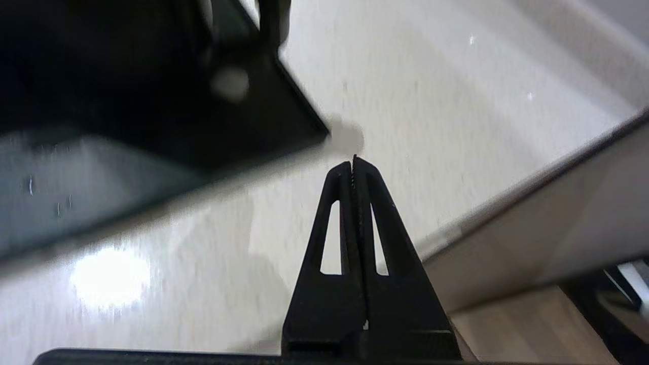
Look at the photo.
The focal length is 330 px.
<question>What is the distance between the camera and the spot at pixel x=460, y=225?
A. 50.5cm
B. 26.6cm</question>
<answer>B</answer>
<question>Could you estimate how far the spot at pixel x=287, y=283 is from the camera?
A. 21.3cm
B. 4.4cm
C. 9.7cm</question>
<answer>A</answer>
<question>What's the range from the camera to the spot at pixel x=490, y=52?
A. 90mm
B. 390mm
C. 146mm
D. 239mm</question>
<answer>B</answer>
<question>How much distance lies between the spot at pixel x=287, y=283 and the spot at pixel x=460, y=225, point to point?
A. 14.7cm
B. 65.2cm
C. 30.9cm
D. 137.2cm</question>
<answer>A</answer>
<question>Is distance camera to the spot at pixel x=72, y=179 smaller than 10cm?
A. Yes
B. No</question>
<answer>B</answer>
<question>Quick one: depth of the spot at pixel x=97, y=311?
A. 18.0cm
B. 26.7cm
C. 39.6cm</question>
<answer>A</answer>
